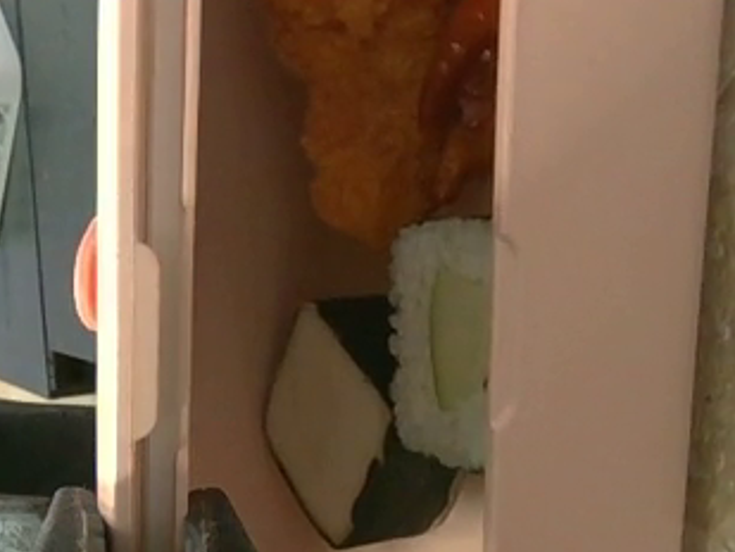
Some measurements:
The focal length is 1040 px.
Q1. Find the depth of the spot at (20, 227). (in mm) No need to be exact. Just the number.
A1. 388

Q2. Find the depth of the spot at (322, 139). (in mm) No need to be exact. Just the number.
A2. 195

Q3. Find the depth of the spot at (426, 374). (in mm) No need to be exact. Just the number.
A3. 177

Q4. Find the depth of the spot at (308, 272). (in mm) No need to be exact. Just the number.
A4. 222

